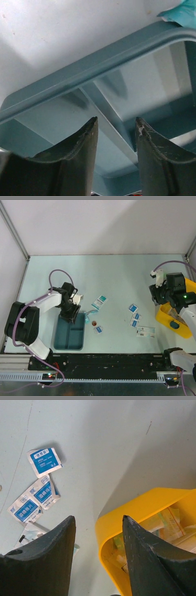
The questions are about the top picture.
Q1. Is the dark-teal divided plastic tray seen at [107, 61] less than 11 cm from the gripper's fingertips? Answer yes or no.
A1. yes

